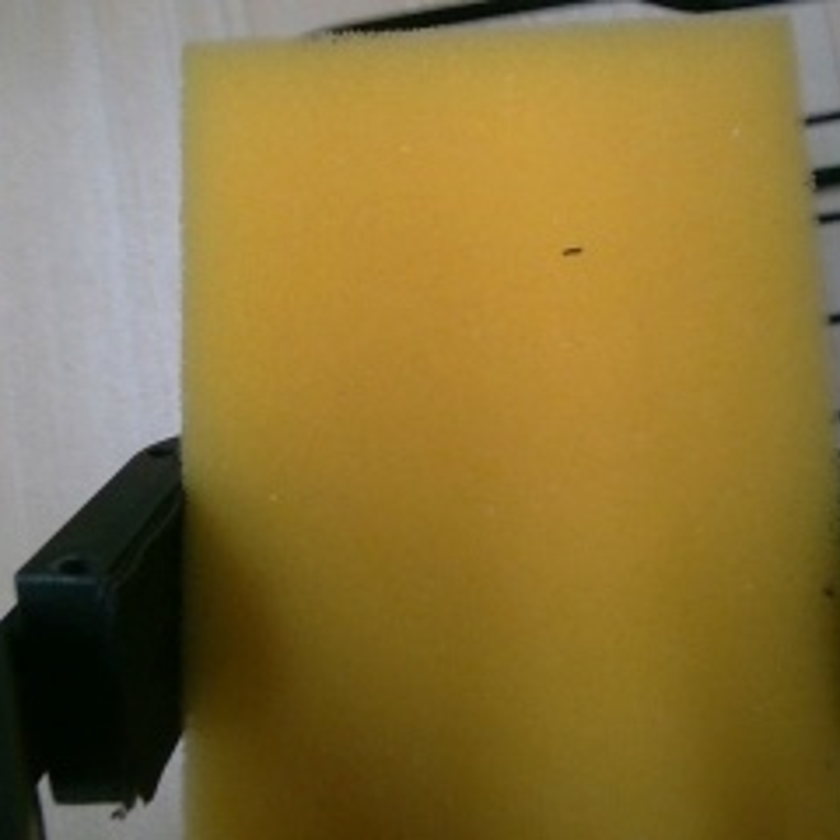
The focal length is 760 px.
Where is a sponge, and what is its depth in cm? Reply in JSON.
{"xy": [502, 404], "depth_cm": 6.8}
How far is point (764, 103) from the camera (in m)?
0.071
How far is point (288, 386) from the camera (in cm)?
6.9
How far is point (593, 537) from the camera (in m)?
0.067
